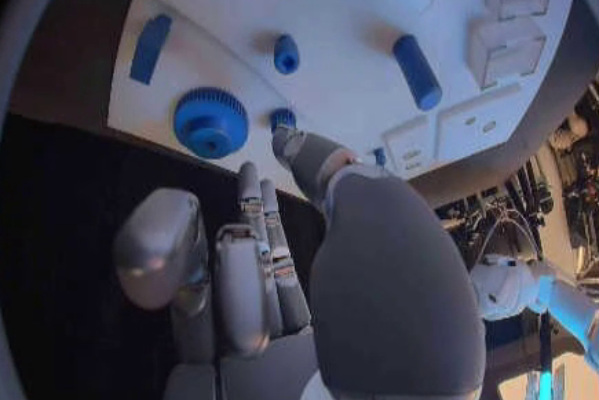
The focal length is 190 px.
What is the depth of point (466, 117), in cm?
15.9
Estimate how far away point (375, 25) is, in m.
0.075
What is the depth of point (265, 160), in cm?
19.5
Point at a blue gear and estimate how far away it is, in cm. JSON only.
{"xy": [208, 122], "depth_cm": 11.0}
